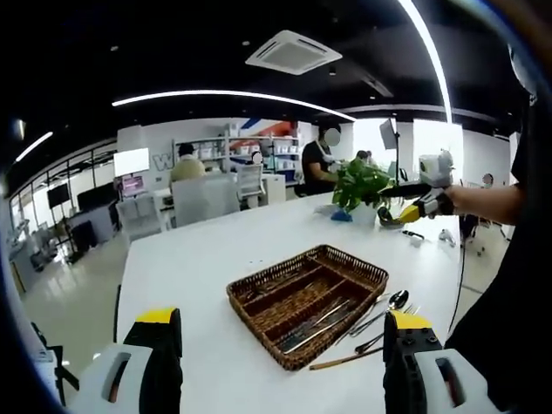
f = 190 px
whats closer to the camera the brown woven wicker cutlery tray located at 256,289 or the leafy green potted plant located at 359,186
=> The brown woven wicker cutlery tray.
whats closer to the camera the shiny metal spoon located at 395,301 or the surface at 355,87
=> The shiny metal spoon located at 395,301.
whats closer to the camera the surface at 209,139 or the surface at 417,243
=> The surface at 417,243.
whats closer to the camera the surface at 434,225 or the big white table located at 214,250
=> The big white table located at 214,250.
whats closer to the camera the surface at 165,179 or the surface at 295,369
=> The surface at 295,369.
How much distance lies between the brown woven wicker cutlery tray located at 256,289 and the big white table located at 214,250, point to point?
=> 31.4 cm.
